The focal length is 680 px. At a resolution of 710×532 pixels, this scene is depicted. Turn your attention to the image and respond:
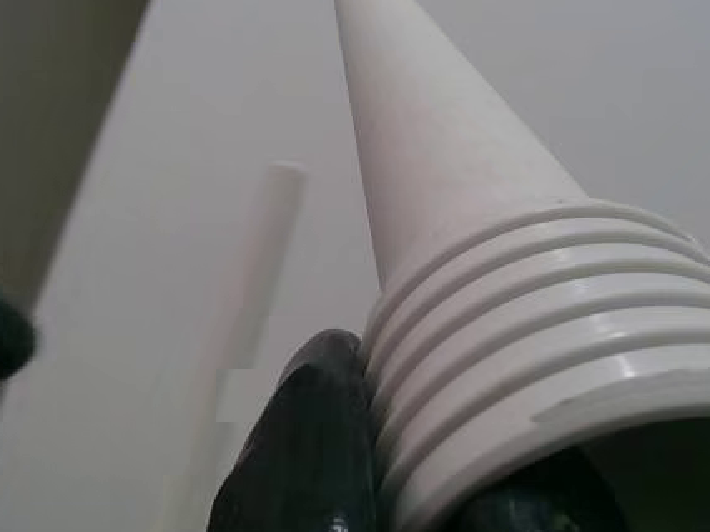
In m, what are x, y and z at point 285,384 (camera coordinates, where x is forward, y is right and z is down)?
(0.071, -0.007, 0.013)

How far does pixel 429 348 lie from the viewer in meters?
0.067

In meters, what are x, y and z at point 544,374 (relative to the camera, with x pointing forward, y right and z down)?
(0.058, 0.016, 0.009)

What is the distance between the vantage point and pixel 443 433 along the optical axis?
0.061 metres

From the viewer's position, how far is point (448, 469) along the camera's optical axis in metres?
0.058

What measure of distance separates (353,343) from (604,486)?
0.107ft

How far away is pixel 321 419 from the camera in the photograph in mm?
62

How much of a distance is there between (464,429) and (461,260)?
0.061ft

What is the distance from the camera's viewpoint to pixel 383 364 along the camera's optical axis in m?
0.073

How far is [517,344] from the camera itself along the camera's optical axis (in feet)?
0.200

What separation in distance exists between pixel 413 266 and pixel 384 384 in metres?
0.014

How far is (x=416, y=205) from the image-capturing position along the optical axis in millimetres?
96

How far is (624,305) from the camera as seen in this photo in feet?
0.202

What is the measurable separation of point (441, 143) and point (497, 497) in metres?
0.062

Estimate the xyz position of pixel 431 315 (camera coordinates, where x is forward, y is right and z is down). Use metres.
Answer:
(0.069, 0.008, 0.005)

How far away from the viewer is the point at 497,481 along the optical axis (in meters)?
0.056
